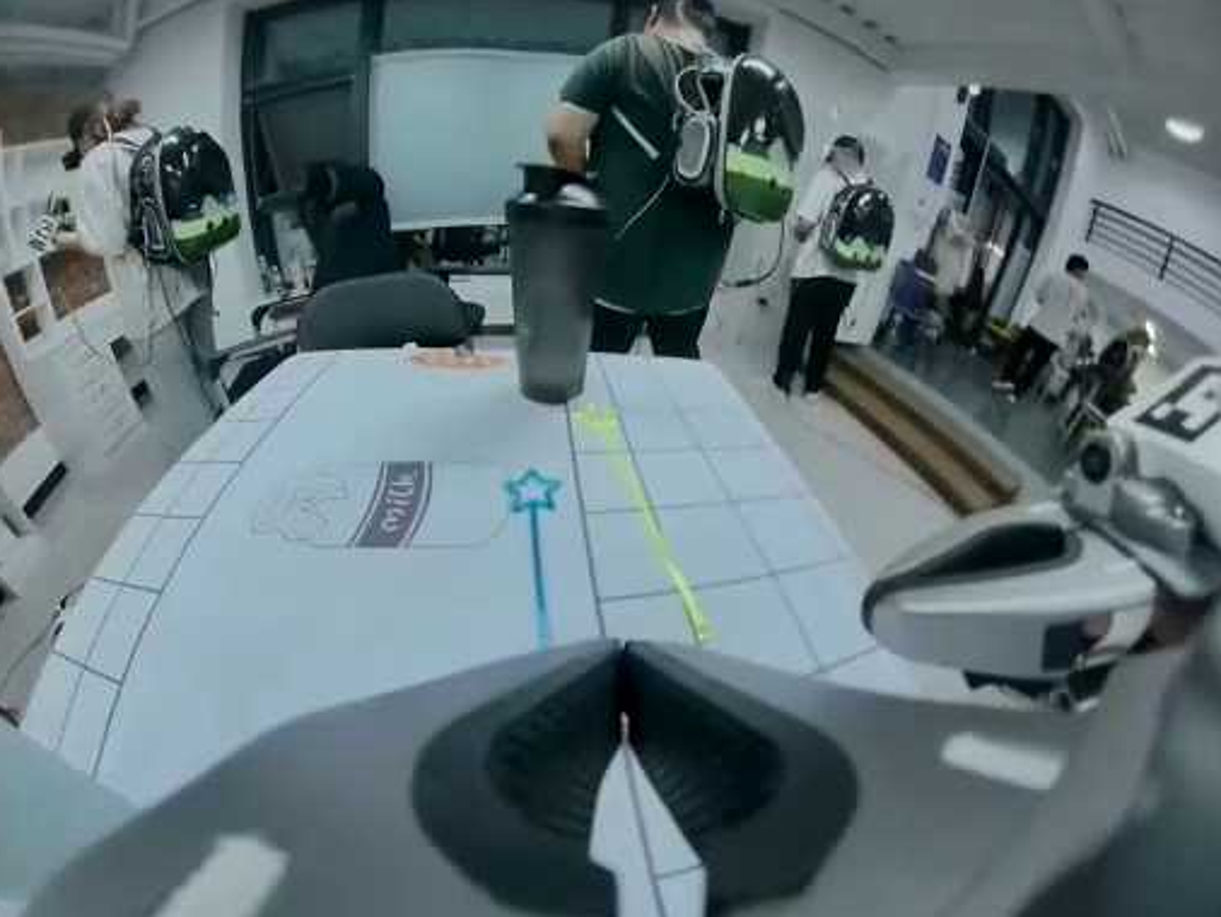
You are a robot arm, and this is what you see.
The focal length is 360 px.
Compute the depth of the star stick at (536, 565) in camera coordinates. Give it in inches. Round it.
8 in or so.
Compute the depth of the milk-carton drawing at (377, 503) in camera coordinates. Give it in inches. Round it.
9 in or so.
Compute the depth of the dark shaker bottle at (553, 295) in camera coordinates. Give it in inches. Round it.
12 in or so.
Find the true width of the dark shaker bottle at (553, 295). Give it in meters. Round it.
0.07 m, roughly.
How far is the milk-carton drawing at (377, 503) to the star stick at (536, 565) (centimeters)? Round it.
Somewhere around 13 cm.
